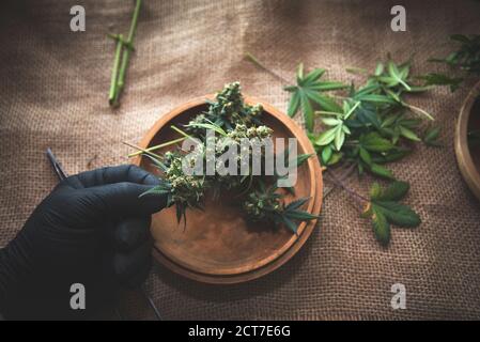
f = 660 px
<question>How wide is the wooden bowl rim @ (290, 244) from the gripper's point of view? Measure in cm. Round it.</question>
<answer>That'd be about 16 cm.</answer>
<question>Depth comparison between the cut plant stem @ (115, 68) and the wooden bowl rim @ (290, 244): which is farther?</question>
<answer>The cut plant stem lies farther out.</answer>
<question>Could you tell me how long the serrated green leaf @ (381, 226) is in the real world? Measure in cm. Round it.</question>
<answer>Somewhere around 4 cm.</answer>
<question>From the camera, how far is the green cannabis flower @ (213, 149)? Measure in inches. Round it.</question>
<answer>It's about 20 in away.</answer>
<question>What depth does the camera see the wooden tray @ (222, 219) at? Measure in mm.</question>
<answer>It's 600 mm away.</answer>
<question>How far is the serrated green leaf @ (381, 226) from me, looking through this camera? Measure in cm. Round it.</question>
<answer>Close to 60 cm.</answer>
